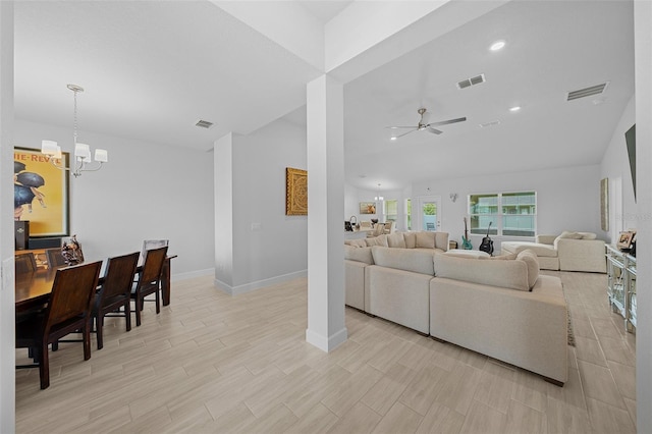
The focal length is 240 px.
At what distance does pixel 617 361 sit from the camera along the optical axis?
6.75 feet

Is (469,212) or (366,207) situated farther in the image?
(366,207)

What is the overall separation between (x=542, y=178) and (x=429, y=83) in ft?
19.9

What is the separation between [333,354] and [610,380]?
6.99ft

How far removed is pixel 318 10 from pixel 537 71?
2788mm

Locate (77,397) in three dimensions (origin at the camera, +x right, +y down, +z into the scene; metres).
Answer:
(-1.77, 1.29, 1.73)

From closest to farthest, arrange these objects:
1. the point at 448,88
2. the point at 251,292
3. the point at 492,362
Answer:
the point at 492,362 < the point at 448,88 < the point at 251,292

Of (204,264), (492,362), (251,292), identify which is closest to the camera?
(492,362)

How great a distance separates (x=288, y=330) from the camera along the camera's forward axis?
8.88 ft

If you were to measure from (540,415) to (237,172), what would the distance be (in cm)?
431

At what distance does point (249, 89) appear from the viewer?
2.62 meters

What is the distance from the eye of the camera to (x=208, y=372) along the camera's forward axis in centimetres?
200

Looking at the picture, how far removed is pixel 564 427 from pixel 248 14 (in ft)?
11.1

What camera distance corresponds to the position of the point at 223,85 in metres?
2.53

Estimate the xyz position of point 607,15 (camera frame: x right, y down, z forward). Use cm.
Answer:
(246, -176, 211)

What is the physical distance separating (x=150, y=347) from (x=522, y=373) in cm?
333

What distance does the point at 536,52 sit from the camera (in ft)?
8.49

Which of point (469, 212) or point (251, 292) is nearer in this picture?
point (251, 292)

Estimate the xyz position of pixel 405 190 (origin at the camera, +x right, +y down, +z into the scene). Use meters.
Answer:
(3.66, -1.23, 11.03)

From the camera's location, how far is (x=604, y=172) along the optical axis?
5.53 metres

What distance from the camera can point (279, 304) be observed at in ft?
11.5

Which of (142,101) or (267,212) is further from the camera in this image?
(267,212)

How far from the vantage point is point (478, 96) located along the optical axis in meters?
3.63
